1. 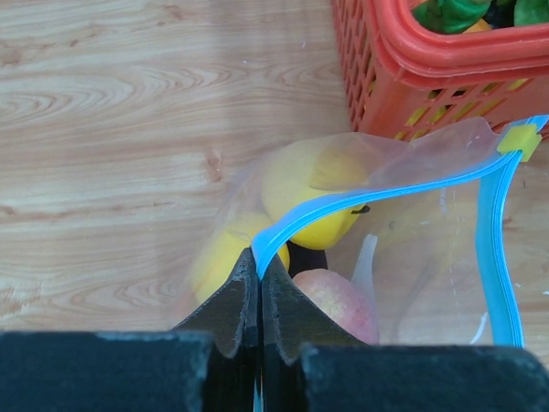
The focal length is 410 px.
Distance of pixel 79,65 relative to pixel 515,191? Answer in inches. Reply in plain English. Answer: roughly 18.1 inches
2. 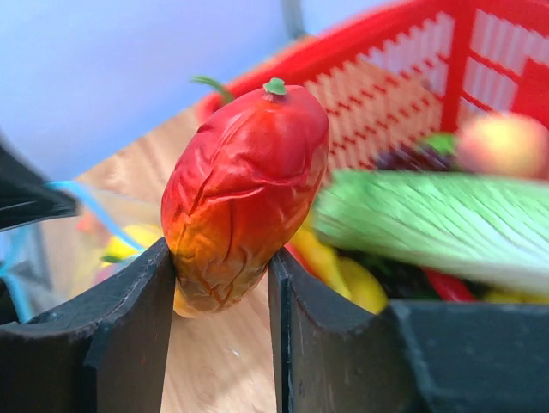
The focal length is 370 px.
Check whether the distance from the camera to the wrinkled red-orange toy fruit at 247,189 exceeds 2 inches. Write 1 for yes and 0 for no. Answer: 1
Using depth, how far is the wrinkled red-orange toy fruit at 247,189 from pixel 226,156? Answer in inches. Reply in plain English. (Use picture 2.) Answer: Just about 0.4 inches.
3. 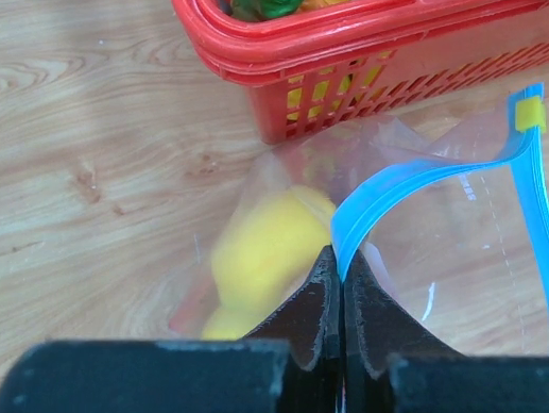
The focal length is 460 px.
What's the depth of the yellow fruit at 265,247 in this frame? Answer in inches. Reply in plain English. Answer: 10.7 inches, roughly.
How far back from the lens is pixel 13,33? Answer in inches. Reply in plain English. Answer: Roughly 15.5 inches from the viewpoint.
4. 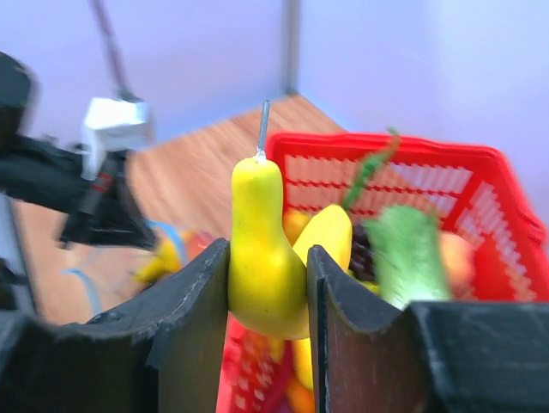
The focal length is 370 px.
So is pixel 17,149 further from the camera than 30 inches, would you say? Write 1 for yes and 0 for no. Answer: 0
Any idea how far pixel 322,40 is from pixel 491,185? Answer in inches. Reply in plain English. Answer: Just about 21.8 inches.
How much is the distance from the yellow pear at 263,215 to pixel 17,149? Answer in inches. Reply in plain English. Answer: roughly 11.1 inches
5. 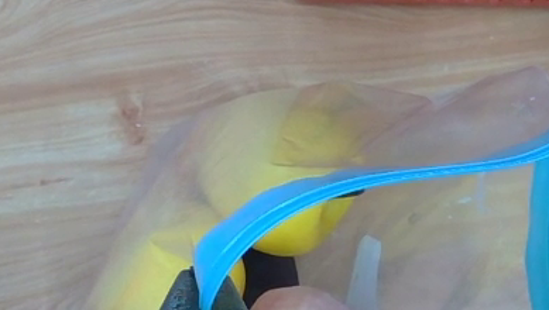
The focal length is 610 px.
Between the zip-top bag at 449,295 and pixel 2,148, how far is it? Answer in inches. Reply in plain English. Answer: Looks like 11.4 inches.
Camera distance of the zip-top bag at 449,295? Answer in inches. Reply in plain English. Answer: Maybe 14.4 inches.
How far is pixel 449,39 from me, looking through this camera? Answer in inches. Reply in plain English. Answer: 15.9 inches, roughly.
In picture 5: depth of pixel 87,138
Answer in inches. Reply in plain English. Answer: It's about 14.9 inches away.
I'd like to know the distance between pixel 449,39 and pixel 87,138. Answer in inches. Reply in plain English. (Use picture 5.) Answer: Around 9.3 inches.
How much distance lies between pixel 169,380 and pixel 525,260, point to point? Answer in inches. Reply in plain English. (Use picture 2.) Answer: Somewhere around 15.3 inches.
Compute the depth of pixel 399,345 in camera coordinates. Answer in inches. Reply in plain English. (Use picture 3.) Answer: I'd estimate 3.0 inches.
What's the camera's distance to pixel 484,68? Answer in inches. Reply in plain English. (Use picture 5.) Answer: Roughly 15.7 inches.
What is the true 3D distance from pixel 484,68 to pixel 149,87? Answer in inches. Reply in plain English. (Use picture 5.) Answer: Around 8.3 inches.
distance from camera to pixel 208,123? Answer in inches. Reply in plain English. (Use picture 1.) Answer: Somewhere near 16.1 inches.
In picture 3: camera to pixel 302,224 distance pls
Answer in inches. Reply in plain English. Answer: About 10.8 inches from the camera.
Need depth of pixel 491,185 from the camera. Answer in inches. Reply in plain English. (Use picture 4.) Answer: 18.1 inches, roughly.
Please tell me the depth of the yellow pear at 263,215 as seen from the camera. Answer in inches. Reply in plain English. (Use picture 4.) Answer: 4.8 inches or so.
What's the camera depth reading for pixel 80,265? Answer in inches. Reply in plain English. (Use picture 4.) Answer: The camera is 25.2 inches from pixel 80,265.
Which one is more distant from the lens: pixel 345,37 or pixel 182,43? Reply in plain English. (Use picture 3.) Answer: Pixel 182,43 is further away.
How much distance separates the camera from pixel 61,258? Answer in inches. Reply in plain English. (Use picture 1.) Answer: Approximately 15.0 inches.
